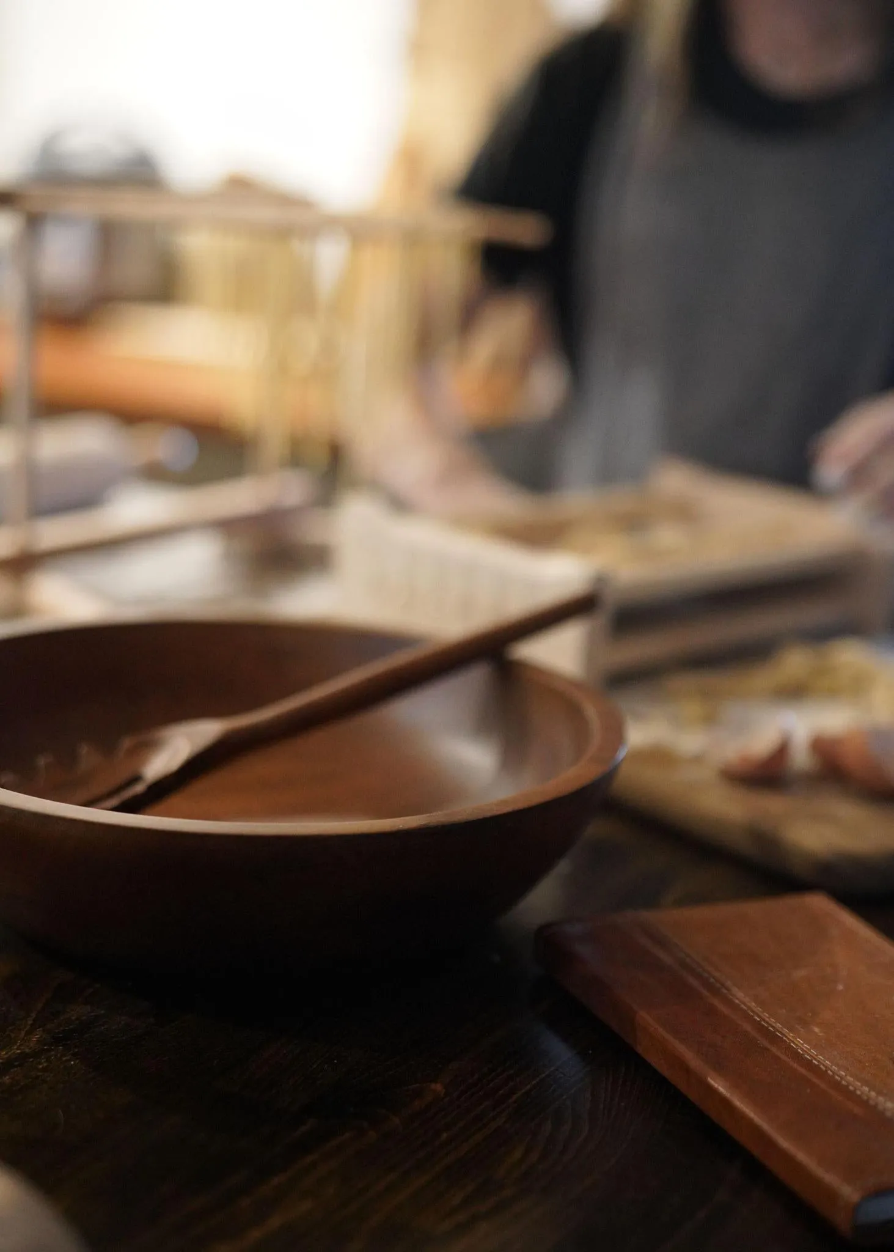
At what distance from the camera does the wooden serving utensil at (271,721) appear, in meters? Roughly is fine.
0.88 meters
